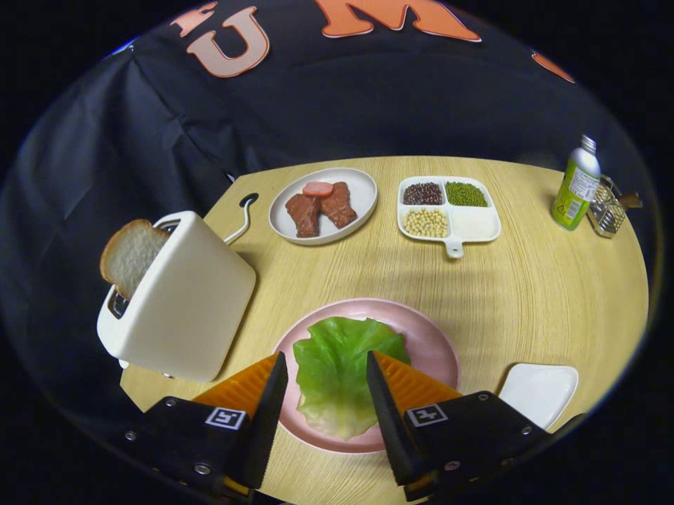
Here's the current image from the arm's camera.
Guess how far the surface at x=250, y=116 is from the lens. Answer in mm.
620 mm
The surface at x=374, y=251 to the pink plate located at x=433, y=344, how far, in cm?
17.5 cm
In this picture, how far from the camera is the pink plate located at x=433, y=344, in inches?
8.2 in
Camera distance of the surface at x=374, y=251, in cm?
33.7 cm
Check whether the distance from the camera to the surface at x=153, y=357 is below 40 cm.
yep
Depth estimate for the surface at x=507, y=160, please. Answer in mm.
432 mm
